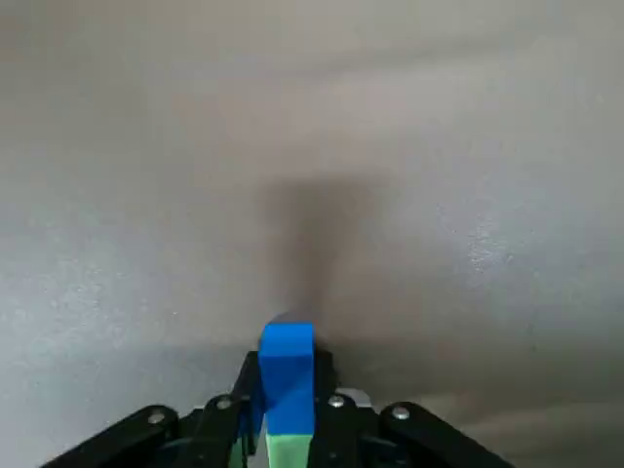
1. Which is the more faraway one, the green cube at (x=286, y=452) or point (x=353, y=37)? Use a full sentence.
Between the green cube at (x=286, y=452) and point (x=353, y=37), the object deeper in the scene is the green cube at (x=286, y=452).
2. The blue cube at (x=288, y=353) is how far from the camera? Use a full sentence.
By my estimate, the blue cube at (x=288, y=353) is 130 millimetres from the camera.
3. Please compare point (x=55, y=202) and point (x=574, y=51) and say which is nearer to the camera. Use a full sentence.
Of point (x=55, y=202) and point (x=574, y=51), the one in front from the camera's view is point (x=574, y=51).
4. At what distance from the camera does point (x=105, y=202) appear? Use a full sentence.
The estimated depth of point (x=105, y=202) from the camera is 136 millimetres.
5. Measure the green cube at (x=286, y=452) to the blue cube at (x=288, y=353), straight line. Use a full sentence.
distance from the green cube at (x=286, y=452) to the blue cube at (x=288, y=353) is roughly 40 millimetres
